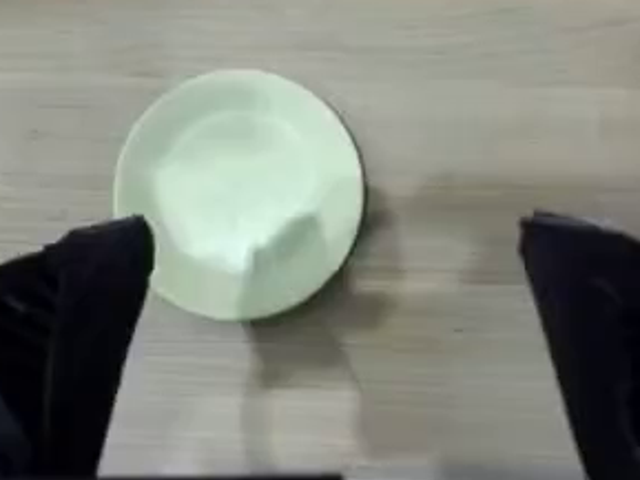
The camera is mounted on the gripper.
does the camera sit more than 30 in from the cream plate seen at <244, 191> No.
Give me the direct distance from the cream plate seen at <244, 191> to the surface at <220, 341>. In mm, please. I'd say 70 mm.
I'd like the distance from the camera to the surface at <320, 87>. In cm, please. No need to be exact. The depth is 37 cm.
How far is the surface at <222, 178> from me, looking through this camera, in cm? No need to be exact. Somewhere near 37 cm.
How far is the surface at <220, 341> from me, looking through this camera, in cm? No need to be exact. It's roughly 38 cm from the lens.
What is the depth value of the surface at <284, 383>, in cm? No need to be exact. 37 cm or so.
